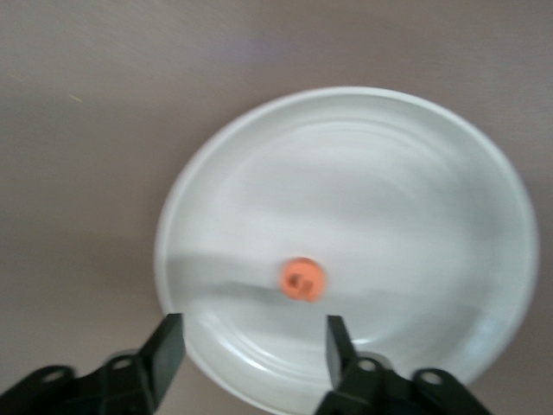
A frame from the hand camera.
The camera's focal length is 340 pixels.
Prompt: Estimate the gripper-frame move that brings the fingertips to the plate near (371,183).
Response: Right: 6.2 cm, then up: 7.1 cm, then forward: 2.7 cm.

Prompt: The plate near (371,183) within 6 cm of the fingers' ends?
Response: No.

